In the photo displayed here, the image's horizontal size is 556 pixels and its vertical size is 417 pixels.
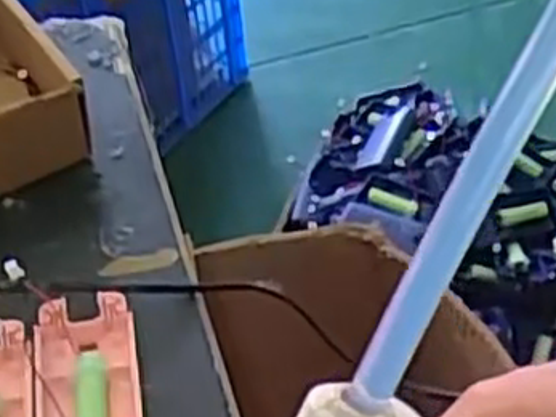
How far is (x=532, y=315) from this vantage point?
3.356 feet

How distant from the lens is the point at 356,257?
770 mm

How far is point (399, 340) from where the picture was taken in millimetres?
298

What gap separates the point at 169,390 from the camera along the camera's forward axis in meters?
0.490

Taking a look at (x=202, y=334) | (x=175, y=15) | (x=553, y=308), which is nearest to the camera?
(x=202, y=334)

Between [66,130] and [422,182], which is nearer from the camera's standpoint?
[66,130]

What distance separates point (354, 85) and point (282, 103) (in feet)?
0.438

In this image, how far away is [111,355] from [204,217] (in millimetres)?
1232

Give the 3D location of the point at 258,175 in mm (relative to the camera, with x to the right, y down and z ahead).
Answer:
(-31, -53, 1788)

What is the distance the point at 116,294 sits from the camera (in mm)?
516

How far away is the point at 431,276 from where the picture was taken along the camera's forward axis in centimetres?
28.9

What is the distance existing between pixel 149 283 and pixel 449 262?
27.1 cm

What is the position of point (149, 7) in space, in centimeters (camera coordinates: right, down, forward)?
(-18.0, -28.1, 155.2)

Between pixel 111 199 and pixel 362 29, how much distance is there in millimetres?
1417

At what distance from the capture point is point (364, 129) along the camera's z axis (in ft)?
3.938

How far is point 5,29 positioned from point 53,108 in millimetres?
90

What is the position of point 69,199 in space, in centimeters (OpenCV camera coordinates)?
(-11.1, -0.5, 59.0)

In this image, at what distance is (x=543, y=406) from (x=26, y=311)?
267 mm

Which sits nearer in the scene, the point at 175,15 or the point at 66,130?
the point at 66,130

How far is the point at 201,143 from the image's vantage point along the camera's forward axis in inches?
69.01

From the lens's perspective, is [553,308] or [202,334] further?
[553,308]

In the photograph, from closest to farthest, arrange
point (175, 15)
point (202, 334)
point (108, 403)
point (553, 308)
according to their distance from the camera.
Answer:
point (108, 403)
point (202, 334)
point (553, 308)
point (175, 15)

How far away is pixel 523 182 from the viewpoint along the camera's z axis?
3.637 feet
